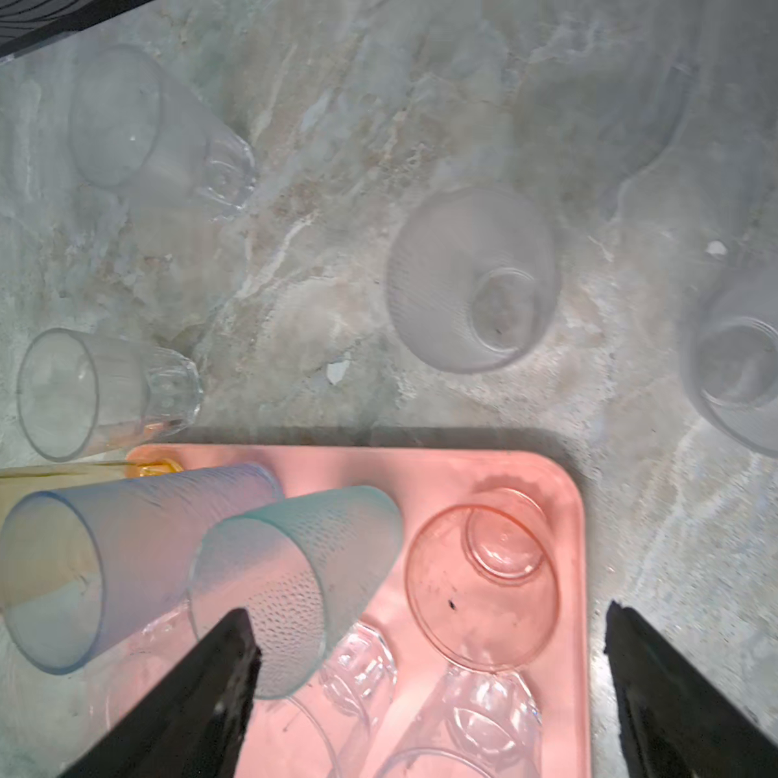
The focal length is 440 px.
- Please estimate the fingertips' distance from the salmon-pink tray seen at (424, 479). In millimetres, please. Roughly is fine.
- About 195 millimetres
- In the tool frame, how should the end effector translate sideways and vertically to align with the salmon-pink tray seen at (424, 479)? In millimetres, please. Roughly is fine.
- Right: 1 millimetre, then down: 94 millimetres
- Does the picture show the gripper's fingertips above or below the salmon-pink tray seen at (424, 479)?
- Below
